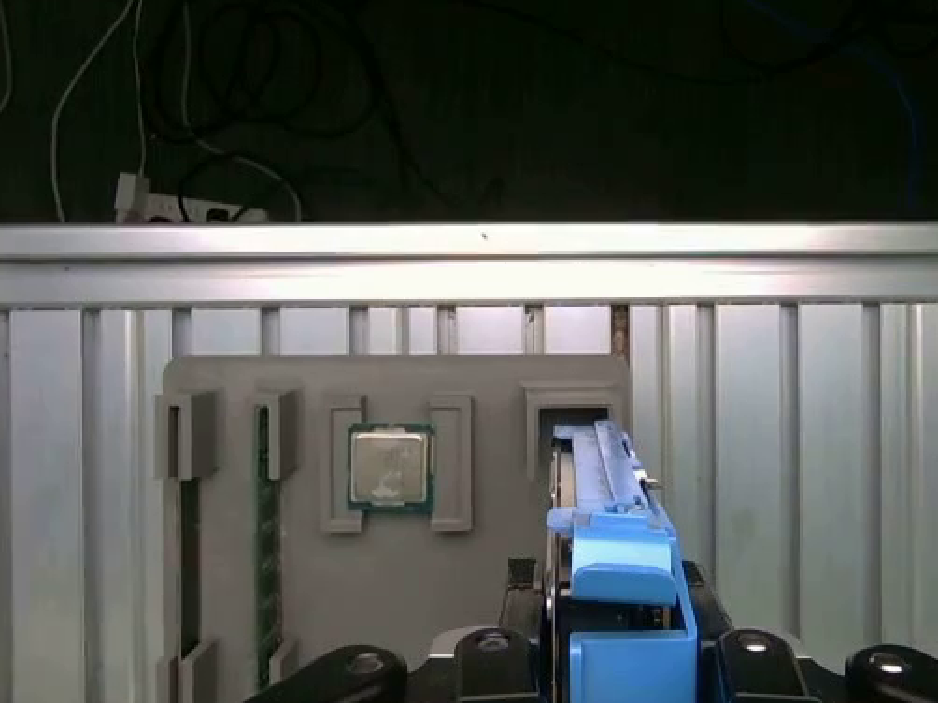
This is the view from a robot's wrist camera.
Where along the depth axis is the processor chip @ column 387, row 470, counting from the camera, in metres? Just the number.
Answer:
0.318
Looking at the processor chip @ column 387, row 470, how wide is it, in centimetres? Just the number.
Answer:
3.5
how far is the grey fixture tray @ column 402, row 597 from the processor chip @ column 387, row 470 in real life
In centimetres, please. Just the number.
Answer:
6.1
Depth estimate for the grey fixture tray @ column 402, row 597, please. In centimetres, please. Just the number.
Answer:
33.0
